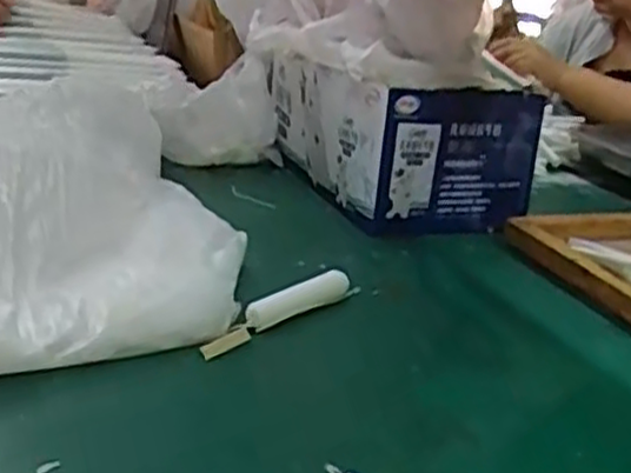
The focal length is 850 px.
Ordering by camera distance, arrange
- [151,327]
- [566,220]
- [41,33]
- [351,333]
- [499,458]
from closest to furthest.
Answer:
[499,458], [151,327], [351,333], [566,220], [41,33]

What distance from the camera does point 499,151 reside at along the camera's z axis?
750 mm

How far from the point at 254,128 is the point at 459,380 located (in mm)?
443

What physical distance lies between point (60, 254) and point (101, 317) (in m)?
0.073

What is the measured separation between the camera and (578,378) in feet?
1.728

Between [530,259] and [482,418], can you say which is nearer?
[482,418]

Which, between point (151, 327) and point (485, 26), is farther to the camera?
point (485, 26)

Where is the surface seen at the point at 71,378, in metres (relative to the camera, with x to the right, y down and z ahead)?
(-0.133, 0.077, 0.467)

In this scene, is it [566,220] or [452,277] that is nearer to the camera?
[452,277]

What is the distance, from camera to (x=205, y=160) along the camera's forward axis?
0.865 metres

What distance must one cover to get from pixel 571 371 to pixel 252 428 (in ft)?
0.699

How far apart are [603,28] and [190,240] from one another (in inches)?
50.70

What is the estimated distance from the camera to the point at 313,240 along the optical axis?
711 mm

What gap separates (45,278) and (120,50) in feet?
2.324

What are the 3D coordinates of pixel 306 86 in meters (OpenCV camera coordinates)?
(-0.008, -0.144, 0.813)

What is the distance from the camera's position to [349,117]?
0.756 m

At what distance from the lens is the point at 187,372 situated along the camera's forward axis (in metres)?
0.488

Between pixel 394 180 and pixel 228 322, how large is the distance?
26.0 cm

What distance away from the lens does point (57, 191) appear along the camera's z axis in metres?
0.530

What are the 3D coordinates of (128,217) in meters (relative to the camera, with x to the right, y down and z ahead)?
(-0.132, -0.014, 0.603)

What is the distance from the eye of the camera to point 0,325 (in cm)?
44.7

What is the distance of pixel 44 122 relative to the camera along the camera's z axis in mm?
539

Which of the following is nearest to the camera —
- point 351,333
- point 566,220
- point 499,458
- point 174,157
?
point 499,458
